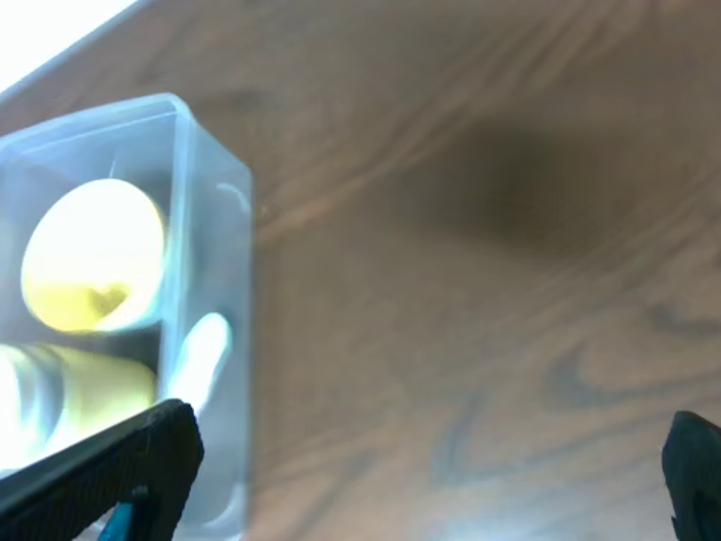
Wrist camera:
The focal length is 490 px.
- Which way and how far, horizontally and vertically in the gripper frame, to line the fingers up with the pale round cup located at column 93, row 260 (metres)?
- Left: 0.266 m, then down: 0.083 m.
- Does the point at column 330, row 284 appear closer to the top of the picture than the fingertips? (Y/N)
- Y.
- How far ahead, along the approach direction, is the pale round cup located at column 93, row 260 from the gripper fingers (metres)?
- 0.279 m.
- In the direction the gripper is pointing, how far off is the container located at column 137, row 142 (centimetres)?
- 29.2 cm.
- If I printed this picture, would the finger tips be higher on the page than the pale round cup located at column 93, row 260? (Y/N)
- N.
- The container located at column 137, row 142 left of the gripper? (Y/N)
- Y.
